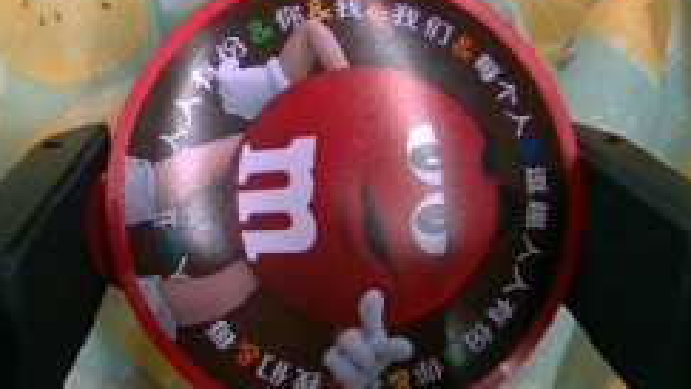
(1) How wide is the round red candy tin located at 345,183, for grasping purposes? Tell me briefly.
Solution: Roughly 6.2 centimetres.
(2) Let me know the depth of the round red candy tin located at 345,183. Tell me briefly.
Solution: About 7.8 centimetres from the camera.
